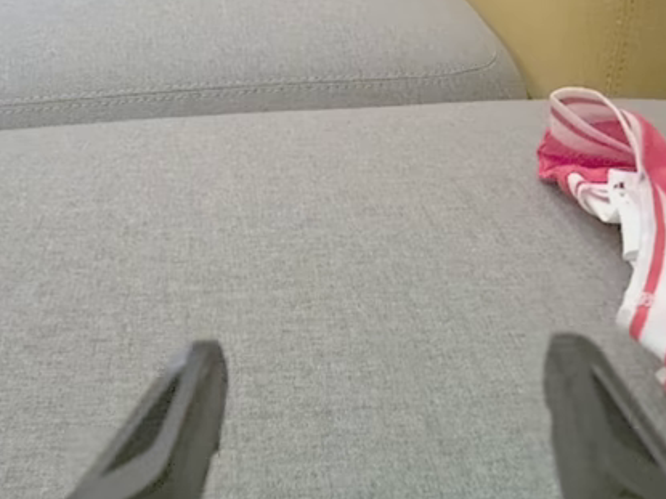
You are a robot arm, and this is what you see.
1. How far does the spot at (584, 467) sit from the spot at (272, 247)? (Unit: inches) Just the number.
9
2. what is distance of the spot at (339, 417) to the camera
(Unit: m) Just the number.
0.22
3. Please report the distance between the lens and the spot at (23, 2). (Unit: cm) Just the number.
69
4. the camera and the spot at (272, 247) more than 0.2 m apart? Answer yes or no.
Yes
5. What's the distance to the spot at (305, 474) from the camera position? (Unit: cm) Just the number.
21
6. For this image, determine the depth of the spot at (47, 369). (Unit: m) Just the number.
0.24
